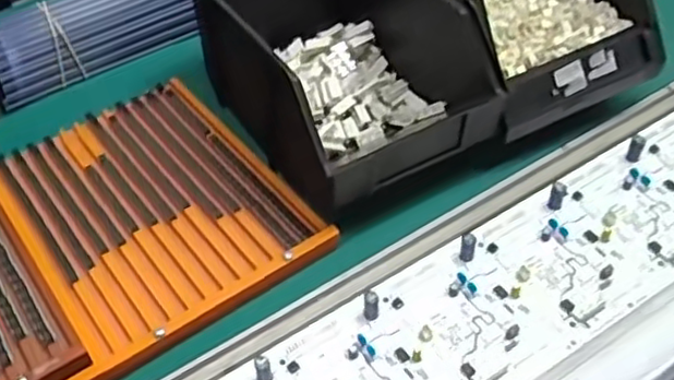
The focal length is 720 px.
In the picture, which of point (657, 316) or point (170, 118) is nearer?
point (657, 316)

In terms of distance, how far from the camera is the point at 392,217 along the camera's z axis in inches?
21.12

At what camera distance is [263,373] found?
0.448m

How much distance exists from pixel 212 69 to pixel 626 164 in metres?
0.345

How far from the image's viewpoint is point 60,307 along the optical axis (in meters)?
0.455

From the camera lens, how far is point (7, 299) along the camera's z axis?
1.492 feet

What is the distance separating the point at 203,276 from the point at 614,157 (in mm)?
335

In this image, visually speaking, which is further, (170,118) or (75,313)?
(170,118)

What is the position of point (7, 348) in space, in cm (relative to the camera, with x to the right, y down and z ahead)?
(-20.7, 10.0, 42.8)

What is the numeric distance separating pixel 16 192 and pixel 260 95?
204mm

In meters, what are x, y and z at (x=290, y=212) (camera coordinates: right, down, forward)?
(-0.037, 0.017, 0.527)

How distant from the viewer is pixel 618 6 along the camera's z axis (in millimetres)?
613

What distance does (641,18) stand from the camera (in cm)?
60.0

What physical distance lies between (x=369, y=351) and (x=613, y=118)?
1.028ft

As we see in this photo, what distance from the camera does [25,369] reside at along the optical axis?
0.415m

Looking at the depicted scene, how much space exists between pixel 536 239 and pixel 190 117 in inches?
11.50

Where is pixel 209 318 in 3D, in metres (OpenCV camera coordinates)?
(-0.087, 0.087, 0.475)

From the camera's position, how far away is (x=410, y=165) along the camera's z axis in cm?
52.3

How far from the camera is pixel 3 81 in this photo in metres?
0.614

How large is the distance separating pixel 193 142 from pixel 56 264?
0.500ft
